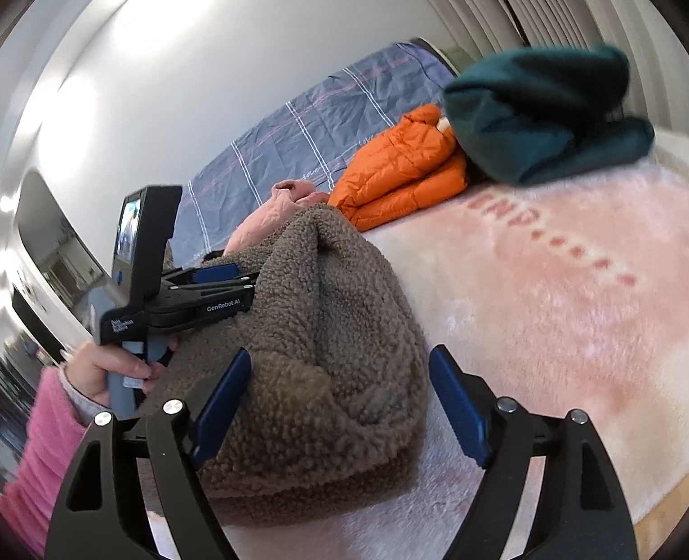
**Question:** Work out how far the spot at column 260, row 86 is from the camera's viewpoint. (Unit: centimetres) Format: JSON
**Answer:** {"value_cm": 100.3}

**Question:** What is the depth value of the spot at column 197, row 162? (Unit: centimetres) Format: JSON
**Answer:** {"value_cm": 114.9}

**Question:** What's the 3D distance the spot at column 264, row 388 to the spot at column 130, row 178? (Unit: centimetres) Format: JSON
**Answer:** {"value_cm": 171.9}

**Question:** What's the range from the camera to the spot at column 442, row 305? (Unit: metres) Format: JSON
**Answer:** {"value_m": 0.207}

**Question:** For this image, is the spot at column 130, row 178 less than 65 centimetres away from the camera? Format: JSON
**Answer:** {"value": false}

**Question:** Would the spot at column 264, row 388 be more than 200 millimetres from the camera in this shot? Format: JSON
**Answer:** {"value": false}

